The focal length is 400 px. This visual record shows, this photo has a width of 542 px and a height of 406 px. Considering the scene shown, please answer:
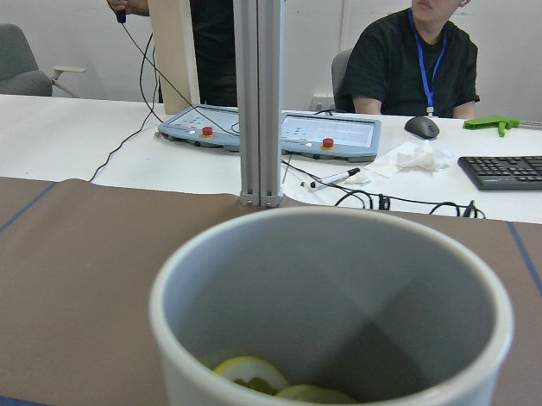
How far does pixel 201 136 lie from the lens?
108.2cm

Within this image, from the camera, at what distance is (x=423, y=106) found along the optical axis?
4.560 ft

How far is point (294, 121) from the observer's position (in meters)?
1.17

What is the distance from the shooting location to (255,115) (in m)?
0.58

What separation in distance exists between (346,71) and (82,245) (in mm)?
1118

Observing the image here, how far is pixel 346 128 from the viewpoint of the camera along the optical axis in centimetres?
112.1

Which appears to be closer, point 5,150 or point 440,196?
point 440,196

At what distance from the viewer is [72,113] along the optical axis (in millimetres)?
1324

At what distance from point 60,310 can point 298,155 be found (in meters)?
0.69

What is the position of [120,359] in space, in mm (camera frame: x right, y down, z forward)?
(-166, 173, 440)

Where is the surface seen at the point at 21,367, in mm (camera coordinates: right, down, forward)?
(-272, 179, 432)

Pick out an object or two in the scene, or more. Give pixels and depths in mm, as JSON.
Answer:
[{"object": "post", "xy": [257, 99], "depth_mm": 568}]

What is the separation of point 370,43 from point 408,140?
1.456 ft

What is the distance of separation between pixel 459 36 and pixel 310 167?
2.833ft

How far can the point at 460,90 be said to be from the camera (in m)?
1.44

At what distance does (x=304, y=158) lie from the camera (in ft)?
3.38

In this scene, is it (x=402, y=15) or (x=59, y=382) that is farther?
(x=402, y=15)
